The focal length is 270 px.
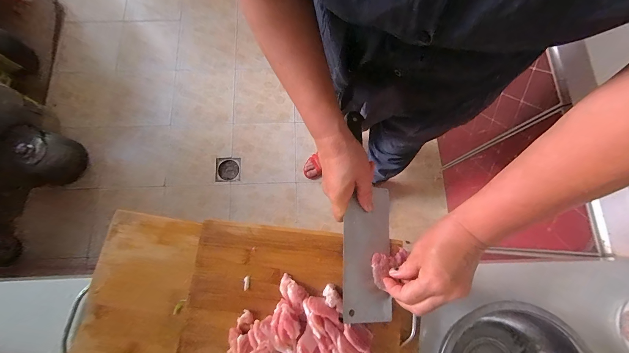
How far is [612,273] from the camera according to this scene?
1.438 ft

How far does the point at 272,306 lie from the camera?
35.4 centimetres

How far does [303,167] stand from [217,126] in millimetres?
435

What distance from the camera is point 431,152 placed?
122.7 centimetres

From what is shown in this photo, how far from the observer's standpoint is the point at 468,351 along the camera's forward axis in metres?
0.38

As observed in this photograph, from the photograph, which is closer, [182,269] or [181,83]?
[182,269]

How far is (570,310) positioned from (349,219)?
1.324 feet

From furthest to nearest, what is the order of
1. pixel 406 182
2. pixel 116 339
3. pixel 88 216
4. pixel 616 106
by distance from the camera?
pixel 406 182
pixel 88 216
pixel 116 339
pixel 616 106

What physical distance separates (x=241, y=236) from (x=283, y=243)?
0.06 meters

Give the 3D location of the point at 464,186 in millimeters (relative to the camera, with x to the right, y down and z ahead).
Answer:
(515, 33, 920)

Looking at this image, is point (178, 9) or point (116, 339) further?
point (178, 9)

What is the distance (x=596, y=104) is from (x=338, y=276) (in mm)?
317

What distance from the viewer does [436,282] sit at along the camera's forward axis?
0.29m

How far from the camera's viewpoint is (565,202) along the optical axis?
24.7cm

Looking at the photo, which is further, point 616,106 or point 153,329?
point 153,329

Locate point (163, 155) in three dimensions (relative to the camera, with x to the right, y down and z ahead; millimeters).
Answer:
(-632, -88, 1121)

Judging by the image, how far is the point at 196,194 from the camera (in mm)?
1119

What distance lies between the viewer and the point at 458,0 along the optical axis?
7.73 inches

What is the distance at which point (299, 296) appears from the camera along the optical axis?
34.8 cm

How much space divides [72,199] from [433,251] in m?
1.20

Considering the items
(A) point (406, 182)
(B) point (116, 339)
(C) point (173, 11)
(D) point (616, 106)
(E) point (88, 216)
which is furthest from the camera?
(C) point (173, 11)

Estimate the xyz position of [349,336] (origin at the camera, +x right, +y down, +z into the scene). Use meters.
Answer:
(0.041, 0.189, 0.317)

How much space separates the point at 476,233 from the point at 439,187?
3.214ft
